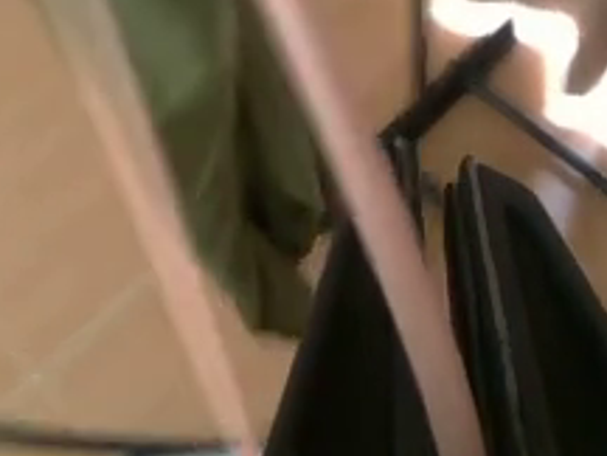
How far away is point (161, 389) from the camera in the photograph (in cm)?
117.4

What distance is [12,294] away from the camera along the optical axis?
1250mm

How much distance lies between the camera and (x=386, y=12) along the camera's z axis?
1392 mm

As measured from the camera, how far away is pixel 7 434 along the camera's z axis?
3.877 feet

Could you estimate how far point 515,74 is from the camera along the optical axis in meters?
1.30

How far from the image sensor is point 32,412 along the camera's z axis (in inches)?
46.77

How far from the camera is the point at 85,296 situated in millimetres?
1233
